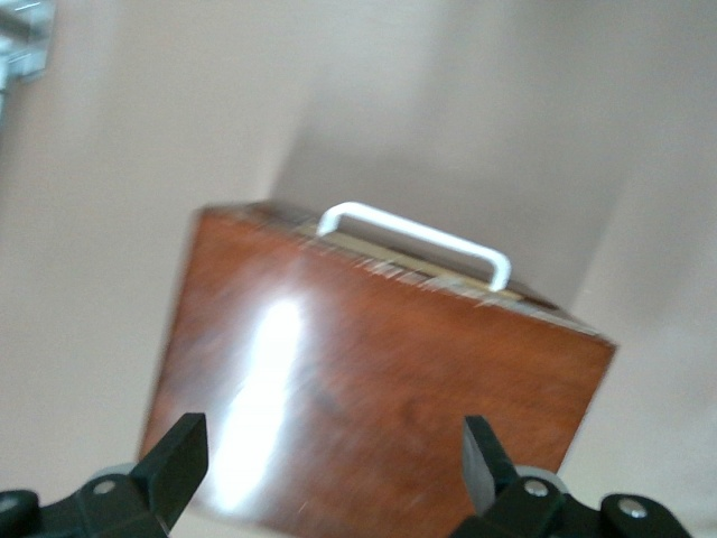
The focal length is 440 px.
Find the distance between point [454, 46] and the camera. 19.3 in
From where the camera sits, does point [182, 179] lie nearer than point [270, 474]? no
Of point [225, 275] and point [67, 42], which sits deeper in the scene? point [67, 42]
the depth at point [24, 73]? 20.4 in
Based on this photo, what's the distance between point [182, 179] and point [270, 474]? 14.3 in
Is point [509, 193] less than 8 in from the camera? no
